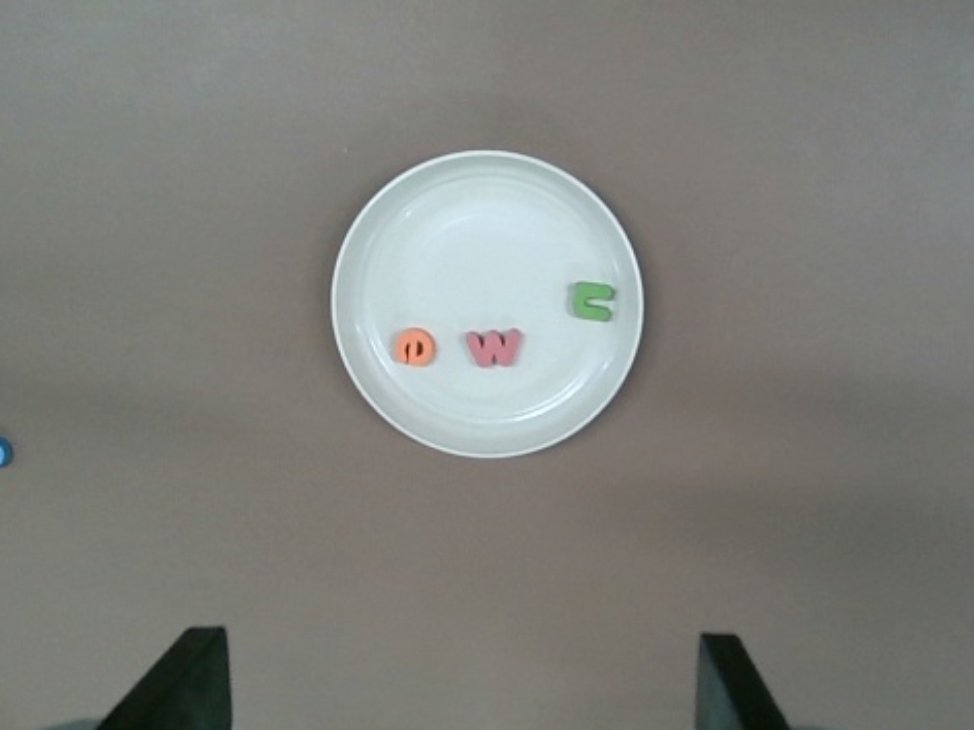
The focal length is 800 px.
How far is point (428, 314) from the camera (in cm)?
52.9
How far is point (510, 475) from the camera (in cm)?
55.9
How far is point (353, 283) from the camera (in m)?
0.517
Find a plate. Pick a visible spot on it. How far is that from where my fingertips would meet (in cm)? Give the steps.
Where the fingertips would meet: at (470, 650), depth: about 16.4 cm
Plate: at (483, 244), depth: about 51.7 cm
Ahead = object depth - fingertip depth = 51.7 - 16.4 = 35.3 cm
Right of the fingertips: about -1.5 cm
Down from the fingertips: about -13.4 cm
Distance = sqrt(ahead^2 + right^2 + down^2) = sqrt(35.3^2 + (-1.5)^2 + (-13.4)^2) = 37.8 cm
